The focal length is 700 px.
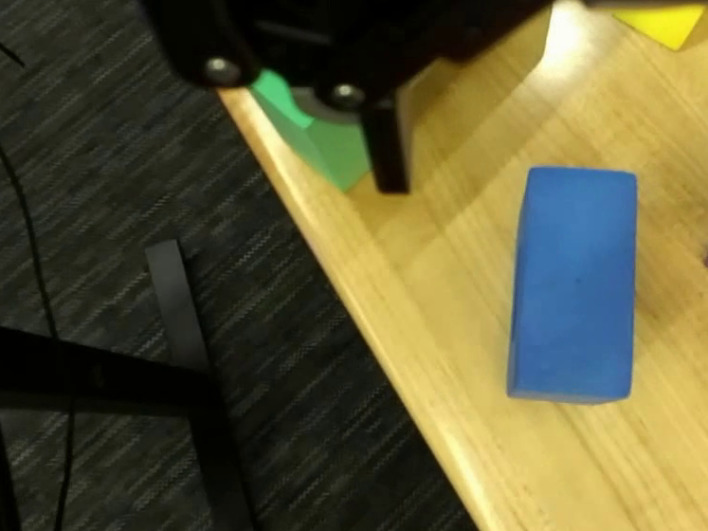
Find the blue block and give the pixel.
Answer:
(573, 284)

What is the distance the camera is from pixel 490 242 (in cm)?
29.9

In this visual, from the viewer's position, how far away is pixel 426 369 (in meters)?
0.29

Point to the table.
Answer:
[697,465]

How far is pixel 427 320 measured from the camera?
11.67 inches

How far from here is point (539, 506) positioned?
277 mm

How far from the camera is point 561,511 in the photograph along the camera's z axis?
27.6 cm

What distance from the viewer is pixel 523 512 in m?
0.28

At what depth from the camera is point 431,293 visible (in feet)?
0.98

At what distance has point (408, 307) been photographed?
0.30 m
